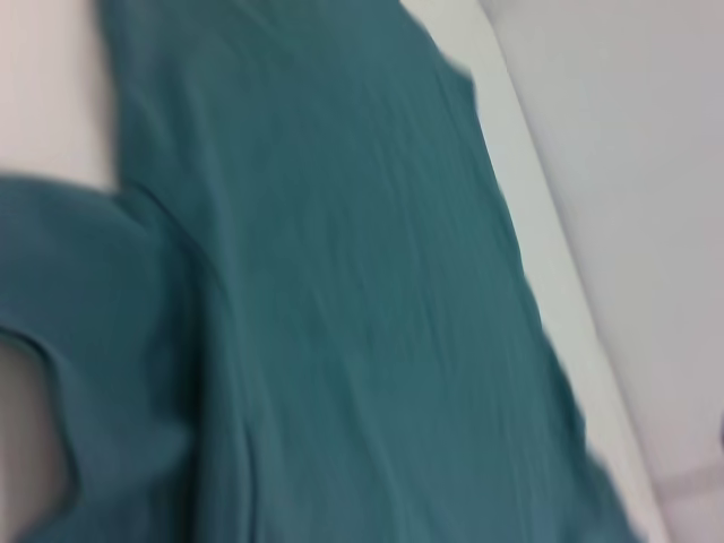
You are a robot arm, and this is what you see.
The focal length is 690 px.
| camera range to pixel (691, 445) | 84.0 cm |
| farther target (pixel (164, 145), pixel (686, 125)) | Pixel (686, 125) |
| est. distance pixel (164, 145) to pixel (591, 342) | 69.4 cm |
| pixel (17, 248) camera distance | 22.5 cm |
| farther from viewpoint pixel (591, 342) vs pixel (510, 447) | Pixel (591, 342) |
